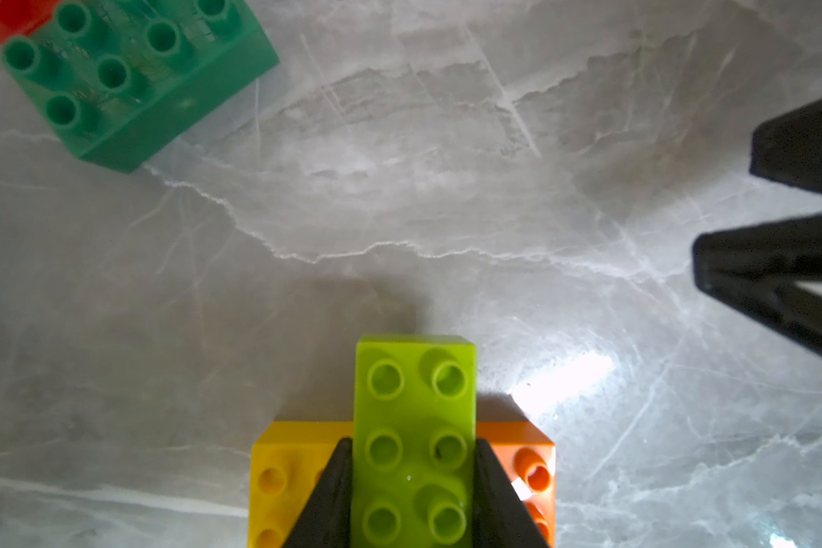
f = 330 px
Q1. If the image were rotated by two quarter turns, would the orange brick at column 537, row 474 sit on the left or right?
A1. Left

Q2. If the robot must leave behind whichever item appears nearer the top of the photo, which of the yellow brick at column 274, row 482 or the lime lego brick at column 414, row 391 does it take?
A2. The yellow brick

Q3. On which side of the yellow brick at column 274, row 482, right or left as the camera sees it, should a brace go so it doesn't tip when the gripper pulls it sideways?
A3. Right

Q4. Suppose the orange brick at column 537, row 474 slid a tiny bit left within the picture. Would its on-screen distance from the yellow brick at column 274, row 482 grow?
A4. No

